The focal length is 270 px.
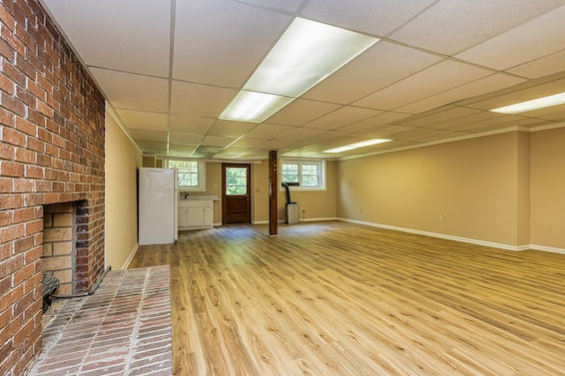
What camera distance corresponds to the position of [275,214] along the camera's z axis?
681 cm

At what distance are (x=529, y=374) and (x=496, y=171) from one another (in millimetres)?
4509

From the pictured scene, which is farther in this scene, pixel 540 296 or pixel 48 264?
pixel 540 296

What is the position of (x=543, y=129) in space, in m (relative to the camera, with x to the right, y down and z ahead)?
(4.63, -1.04, 4.73)

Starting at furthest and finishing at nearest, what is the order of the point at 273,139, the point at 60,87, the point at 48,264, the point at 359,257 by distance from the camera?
the point at 273,139 → the point at 359,257 → the point at 48,264 → the point at 60,87

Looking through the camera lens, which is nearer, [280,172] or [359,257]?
[359,257]

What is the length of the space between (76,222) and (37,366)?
120cm

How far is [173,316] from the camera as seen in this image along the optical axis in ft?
7.85

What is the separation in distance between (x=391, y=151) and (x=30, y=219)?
7.44m

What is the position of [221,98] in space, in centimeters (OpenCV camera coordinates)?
(-66, -97, 296)

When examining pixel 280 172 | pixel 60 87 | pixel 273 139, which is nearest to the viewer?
pixel 60 87

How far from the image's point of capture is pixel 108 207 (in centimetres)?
310

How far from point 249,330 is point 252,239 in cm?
407

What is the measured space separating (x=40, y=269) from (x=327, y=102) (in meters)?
2.84

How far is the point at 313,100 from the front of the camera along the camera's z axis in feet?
10.0

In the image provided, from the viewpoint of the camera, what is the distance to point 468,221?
5.52 metres

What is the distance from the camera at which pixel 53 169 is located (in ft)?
5.33

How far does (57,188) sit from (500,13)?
9.20 ft

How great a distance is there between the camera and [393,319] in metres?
2.33

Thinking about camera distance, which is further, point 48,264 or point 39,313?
point 48,264

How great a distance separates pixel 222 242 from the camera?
5.92 meters

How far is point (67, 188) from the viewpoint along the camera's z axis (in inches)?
72.9

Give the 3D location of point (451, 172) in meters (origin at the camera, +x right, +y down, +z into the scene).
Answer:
(3.68, -0.34, 5.82)
